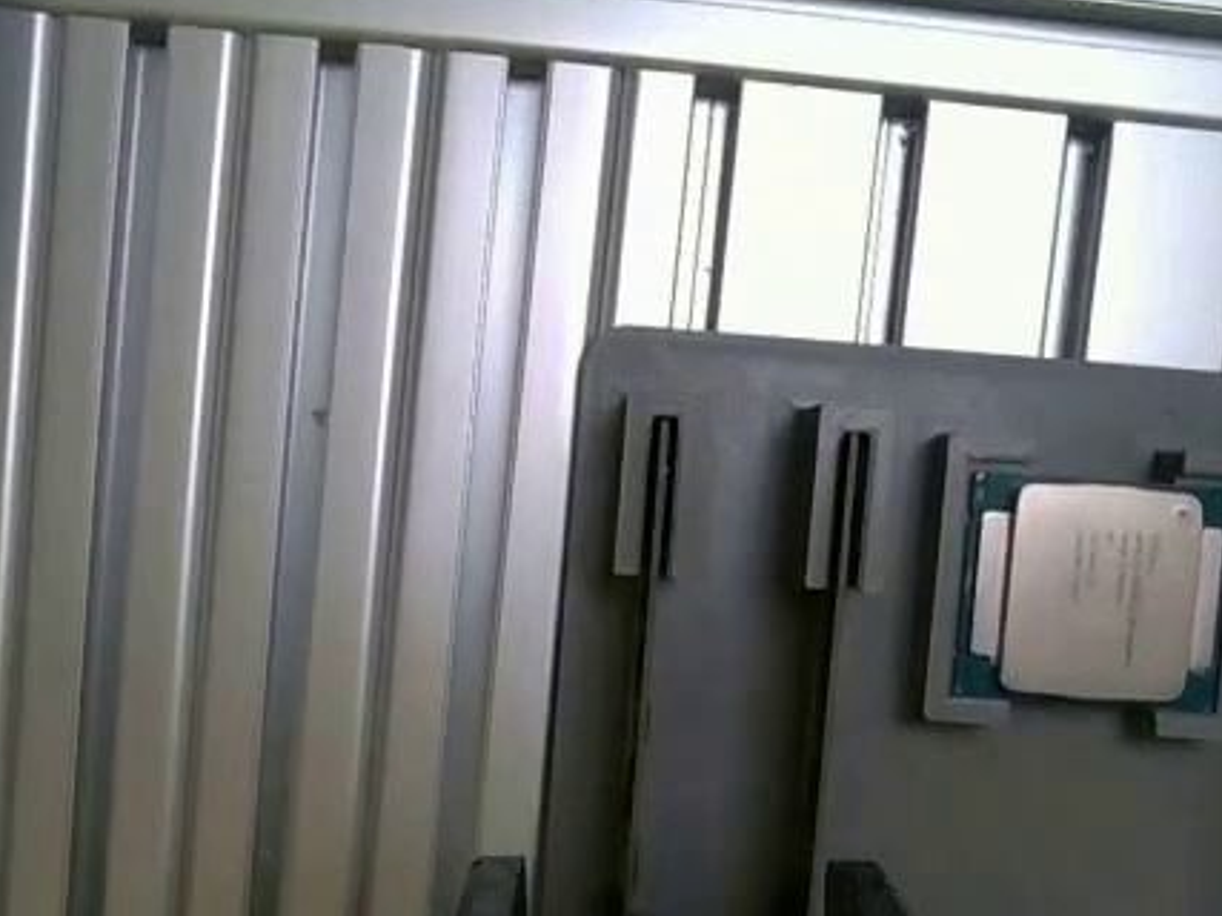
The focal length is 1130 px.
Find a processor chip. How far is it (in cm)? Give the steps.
Location: (1106, 565)
Opposite edges: (1103, 485), (1103, 699)
Size in pixels = 699 − 485 = 214 px
Actual size ≈ 4.3 cm
Depth = focal length × actual size / size in pixels = 1130 × 4.3 / 214 = 22.7 cm
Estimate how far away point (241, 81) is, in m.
0.238
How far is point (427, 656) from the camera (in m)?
0.244
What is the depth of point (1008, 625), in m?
0.222
